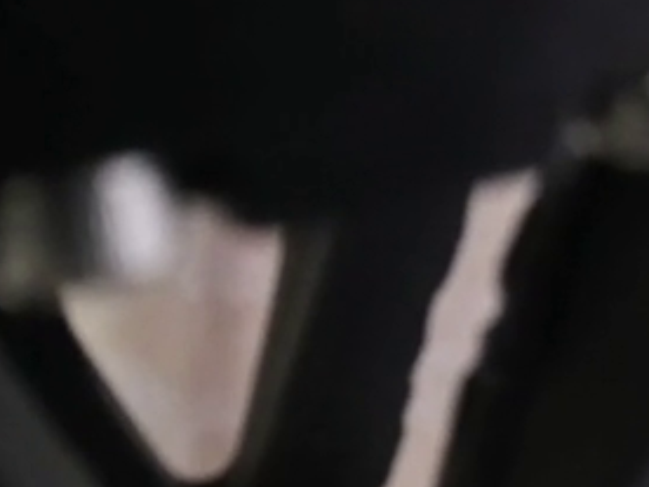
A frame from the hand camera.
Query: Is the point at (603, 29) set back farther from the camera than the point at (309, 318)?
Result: No.
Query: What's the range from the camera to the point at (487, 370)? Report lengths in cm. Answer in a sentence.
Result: The point at (487, 370) is at a depth of 6.7 centimetres.
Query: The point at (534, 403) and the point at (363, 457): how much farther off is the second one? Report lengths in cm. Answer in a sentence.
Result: Measured from the camera, the point at (363, 457) sits behind the point at (534, 403) by 2.9 centimetres.
